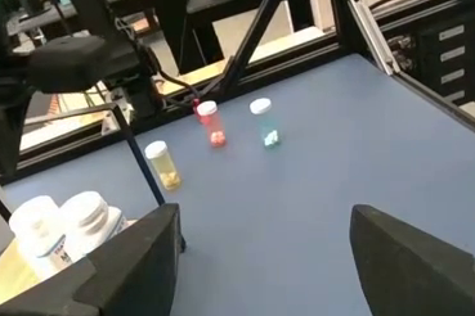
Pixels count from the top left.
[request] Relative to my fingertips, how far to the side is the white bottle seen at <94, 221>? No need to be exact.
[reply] 0.12 meters left.
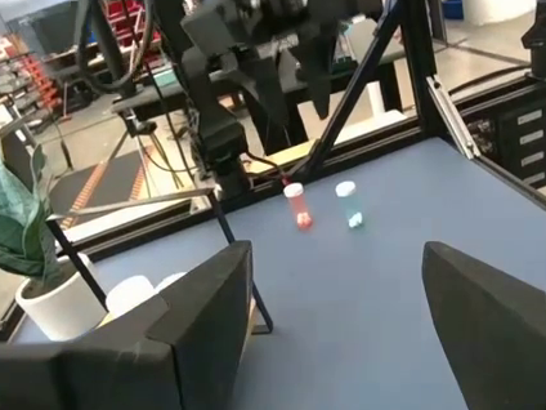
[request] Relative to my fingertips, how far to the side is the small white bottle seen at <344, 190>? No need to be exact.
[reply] 0.05 meters right.
